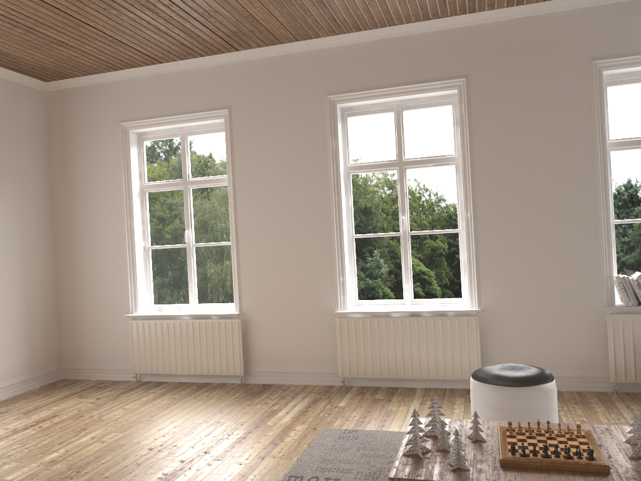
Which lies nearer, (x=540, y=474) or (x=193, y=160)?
(x=540, y=474)

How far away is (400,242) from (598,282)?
1620 millimetres

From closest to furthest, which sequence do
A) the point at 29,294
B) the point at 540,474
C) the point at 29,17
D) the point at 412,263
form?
the point at 540,474 → the point at 29,17 → the point at 412,263 → the point at 29,294

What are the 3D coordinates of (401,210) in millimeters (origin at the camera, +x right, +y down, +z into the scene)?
(727, -266, 4975)

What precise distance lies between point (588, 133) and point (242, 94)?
3.01 metres

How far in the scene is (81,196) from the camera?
18.8 ft

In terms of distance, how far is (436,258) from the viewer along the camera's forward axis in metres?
4.93

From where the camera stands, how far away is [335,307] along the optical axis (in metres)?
4.98

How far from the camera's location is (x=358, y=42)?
488cm

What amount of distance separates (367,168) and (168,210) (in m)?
2.11

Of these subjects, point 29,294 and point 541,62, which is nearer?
point 541,62

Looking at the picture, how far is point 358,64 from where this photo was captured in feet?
16.0

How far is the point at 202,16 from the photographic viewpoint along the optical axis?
4326mm

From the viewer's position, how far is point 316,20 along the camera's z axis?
14.8 feet

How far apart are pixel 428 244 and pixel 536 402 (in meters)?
1.95

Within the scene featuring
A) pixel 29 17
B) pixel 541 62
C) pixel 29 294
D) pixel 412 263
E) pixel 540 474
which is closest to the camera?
pixel 540 474

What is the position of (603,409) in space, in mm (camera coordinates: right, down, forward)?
(2008, 1199, 3945)

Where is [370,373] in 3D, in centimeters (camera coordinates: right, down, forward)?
(44, 116, 482)

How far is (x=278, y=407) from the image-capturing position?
441 centimetres

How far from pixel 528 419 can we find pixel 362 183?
257 cm

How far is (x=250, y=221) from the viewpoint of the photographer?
520cm

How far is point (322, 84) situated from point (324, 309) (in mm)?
2016

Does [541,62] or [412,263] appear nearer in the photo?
[541,62]
